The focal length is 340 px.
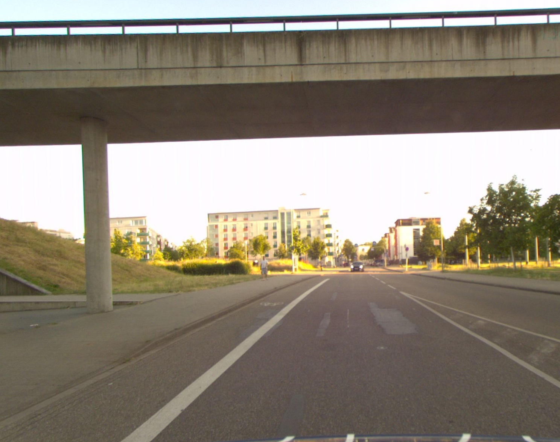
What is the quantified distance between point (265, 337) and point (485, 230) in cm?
2604

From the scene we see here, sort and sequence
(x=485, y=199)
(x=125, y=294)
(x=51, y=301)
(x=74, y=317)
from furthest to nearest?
(x=485, y=199) → (x=125, y=294) → (x=51, y=301) → (x=74, y=317)

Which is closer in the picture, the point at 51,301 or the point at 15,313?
the point at 15,313

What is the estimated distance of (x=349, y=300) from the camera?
1302cm

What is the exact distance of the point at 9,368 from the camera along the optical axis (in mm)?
6027

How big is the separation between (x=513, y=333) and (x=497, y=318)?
190 centimetres

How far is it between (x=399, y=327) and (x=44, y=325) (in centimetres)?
899

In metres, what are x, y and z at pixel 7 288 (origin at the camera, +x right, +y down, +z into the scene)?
(-11.07, 2.98, 16.90)

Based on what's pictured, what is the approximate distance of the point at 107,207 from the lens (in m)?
11.6

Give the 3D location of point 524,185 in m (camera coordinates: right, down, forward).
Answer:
(19.44, -3.01, 24.39)

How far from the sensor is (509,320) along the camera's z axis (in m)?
7.54

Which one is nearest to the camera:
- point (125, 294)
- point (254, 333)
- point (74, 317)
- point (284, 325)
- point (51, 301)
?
point (254, 333)

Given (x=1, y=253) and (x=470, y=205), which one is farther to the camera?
(x=470, y=205)

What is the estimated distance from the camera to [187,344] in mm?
7176

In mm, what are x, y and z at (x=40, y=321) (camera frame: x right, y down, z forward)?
(-6401, 2869, 10814)

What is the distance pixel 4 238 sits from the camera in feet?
73.7

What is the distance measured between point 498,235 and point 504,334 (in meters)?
22.1

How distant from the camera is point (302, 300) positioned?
13.6m

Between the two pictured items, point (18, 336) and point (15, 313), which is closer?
point (18, 336)

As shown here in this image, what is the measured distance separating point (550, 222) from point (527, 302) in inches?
399

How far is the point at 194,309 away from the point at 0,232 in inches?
697

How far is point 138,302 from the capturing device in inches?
546

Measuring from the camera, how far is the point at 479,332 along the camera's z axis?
256 inches
